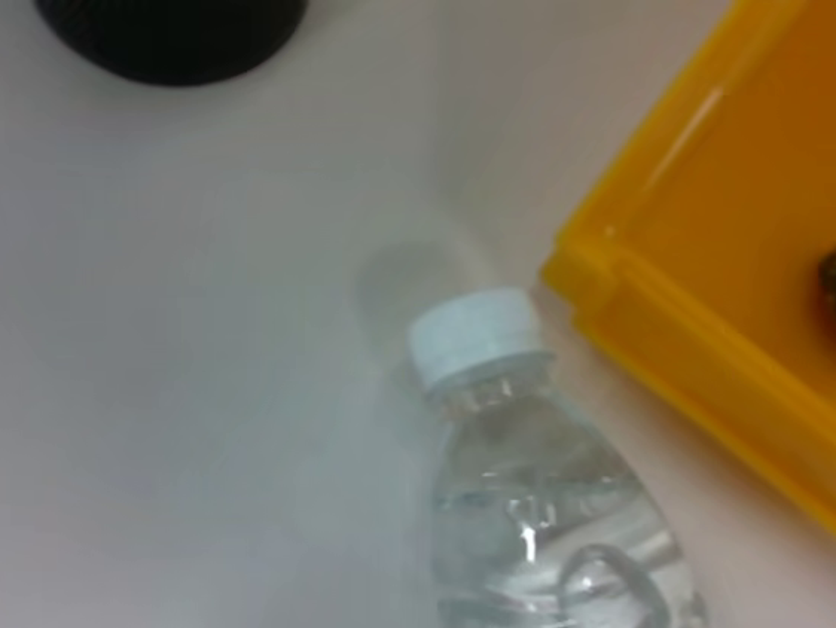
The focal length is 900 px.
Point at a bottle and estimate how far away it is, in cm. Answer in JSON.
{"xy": [177, 43], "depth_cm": 23.8}
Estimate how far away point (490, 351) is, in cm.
21.0
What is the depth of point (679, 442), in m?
0.257
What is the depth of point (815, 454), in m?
0.208
